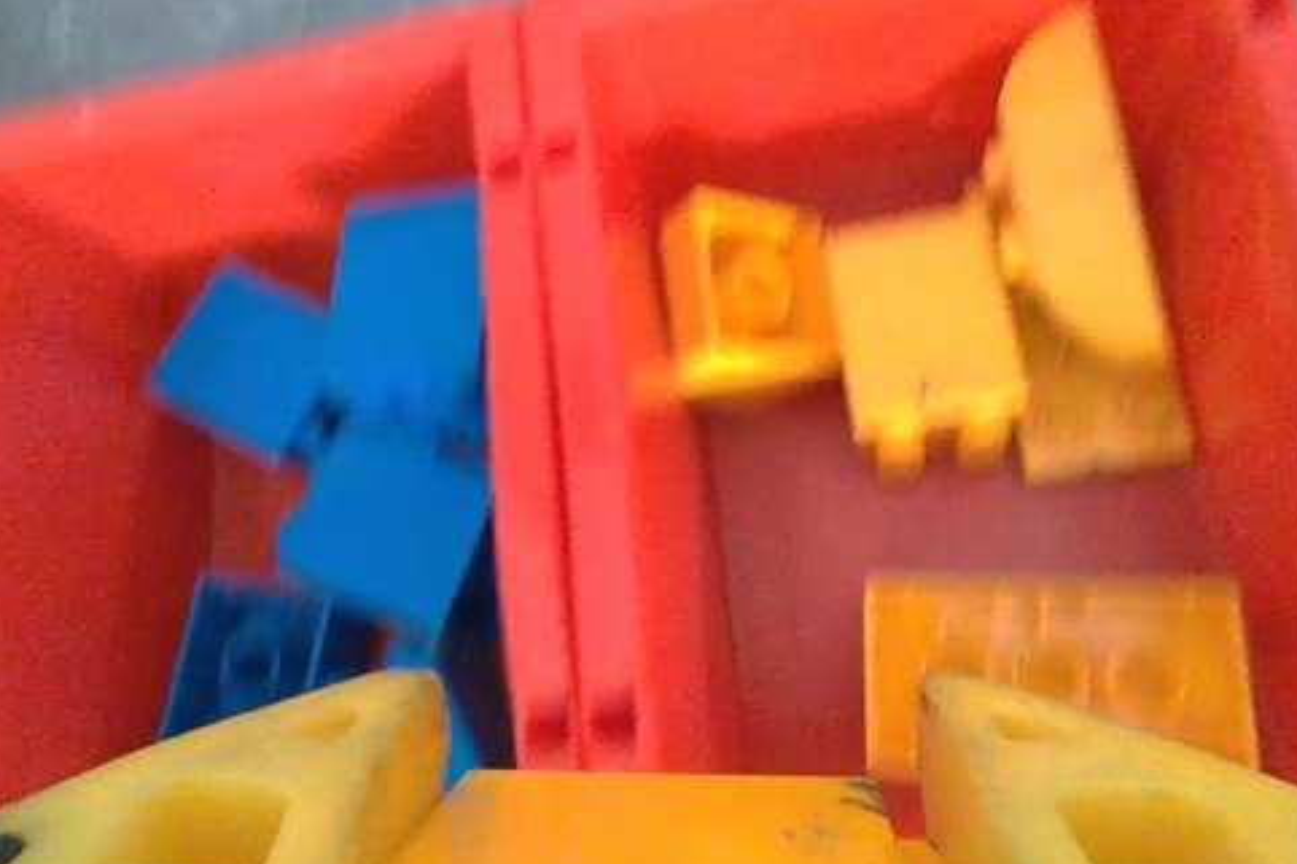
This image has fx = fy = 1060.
The physical width of the yellow lego located at (932, 364) comes out to 31 millimetres.
The yellow lego located at (932, 364) lies at roughly 194 millimetres from the camera.
